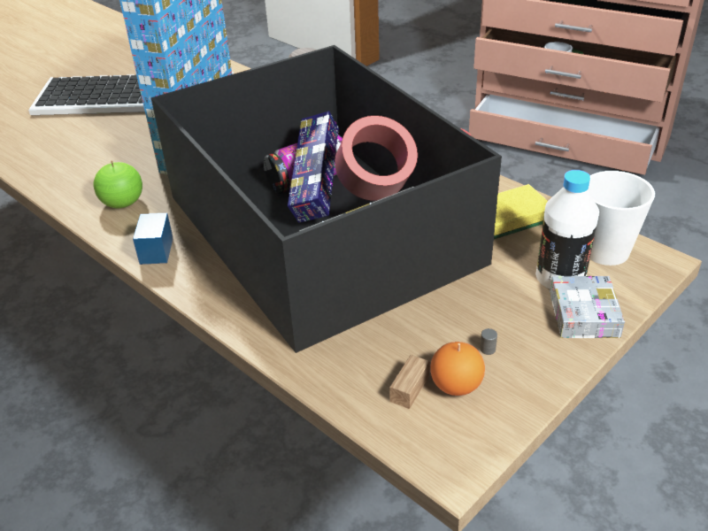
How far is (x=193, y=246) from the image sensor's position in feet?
3.67

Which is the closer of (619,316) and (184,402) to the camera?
(619,316)

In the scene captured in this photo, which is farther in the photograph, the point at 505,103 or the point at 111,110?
the point at 505,103

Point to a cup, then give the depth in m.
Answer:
[618,221], 0.995 m

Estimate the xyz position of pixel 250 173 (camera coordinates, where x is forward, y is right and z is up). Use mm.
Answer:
(1255, -166, 146)

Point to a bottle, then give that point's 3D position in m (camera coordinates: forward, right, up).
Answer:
[567, 230], at (0.955, 0.259, 0.042)

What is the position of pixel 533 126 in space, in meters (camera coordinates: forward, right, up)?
(2.392, 0.544, 0.420)

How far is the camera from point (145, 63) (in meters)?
1.15

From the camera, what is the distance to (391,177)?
1022 mm

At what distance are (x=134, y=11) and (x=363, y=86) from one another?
34.2 cm

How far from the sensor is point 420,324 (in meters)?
0.98

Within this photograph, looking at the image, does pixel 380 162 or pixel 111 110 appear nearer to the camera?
pixel 380 162

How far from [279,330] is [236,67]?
0.77 metres

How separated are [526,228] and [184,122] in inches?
20.36

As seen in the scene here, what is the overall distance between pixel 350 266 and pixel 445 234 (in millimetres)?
138

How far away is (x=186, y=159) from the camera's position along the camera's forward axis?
1.06 m

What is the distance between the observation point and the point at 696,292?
194.0 centimetres

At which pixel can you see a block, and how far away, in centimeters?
(153, 238), 106.2 centimeters

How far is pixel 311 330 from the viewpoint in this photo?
0.94 meters

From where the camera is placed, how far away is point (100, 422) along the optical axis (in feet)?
5.54
